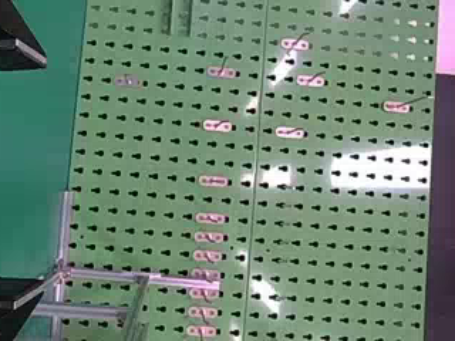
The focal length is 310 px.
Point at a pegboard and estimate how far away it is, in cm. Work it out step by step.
Location: (250, 171)
Opposite edges: (71, 170), (428, 170)
Apparent size = 428 − 71 = 357 px
Physical size ≈ 98.1 cm
Distance from the camera = focal length × physical size / apparent size = 310 × 98.1 / 357 = 85.2 cm
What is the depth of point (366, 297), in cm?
82.3
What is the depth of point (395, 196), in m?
0.838
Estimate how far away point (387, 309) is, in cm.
82.4
